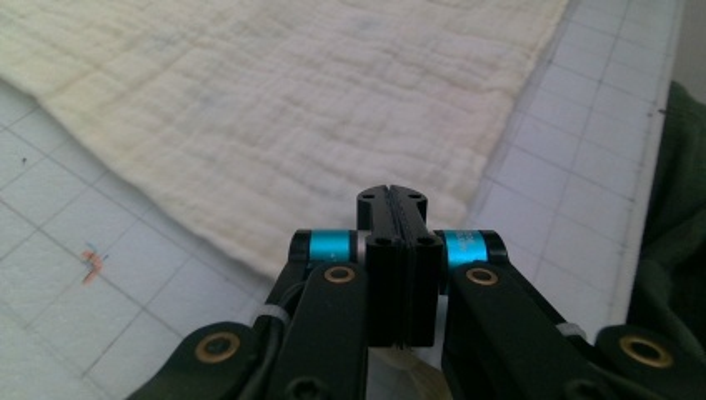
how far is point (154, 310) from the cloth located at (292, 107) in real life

Close to 0.09 metres.

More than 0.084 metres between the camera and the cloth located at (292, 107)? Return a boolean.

true

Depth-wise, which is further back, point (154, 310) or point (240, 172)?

Point (240, 172) lies farther out.

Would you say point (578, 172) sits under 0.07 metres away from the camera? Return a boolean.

false

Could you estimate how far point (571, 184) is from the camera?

The depth is 0.13 metres.

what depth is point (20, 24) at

Looks like 0.17 metres.

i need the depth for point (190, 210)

0.12 metres.

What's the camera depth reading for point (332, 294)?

The depth is 0.06 metres.

